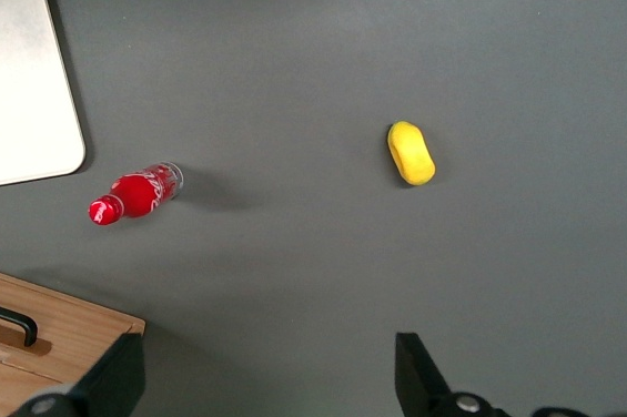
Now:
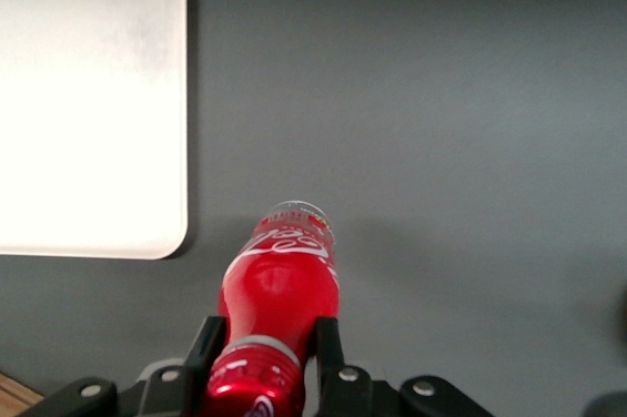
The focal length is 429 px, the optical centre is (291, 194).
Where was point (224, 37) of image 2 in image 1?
[77, 13]
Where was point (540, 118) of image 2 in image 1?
[299, 26]
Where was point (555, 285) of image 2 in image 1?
[335, 140]
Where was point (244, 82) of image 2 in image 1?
[98, 42]
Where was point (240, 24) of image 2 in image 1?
[85, 2]
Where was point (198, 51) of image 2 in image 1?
[62, 27]
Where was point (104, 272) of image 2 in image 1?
[41, 189]
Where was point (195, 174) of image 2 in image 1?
[82, 111]
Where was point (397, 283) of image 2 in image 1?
[230, 159]
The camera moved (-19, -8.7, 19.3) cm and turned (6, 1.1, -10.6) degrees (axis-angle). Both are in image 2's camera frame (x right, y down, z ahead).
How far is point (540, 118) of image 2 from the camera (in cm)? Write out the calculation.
Same point in image 1: (299, 26)
Lens distortion: small
With the camera's turn undone = (299, 26) rotated by (-6, -1.1, 10.6) degrees = (316, 79)
Disparity in x = 316 − 540 = -224 px
Pixels from centre = 316 − 291 = 25 px
Depth = (focal length × move right − pixels from centre × move ahead) / disparity = (429 × (-19) − 25 × 19.3) / (-224) = (-8151 − 482.5) / (-224) = -8633.5 / (-224) = 38.5 cm
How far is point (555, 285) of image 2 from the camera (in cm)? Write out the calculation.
Same point in image 1: (335, 140)
Lens distortion: small
With the camera's turn undone = (335, 140) rotated by (-6, -1.1, 10.6) degrees = (331, 193)
Disparity in x = 331 − 555 = -224 px
Pixels from centre = 331 − 291 = 40 px
Depth = (focal length × move right − pixels from centre × move ahead) / disparity = (429 × (-19) − 40 × 19.3) / (-224) = (-8151 − 772) / (-224) = -8923 / (-224) = 39.8 cm
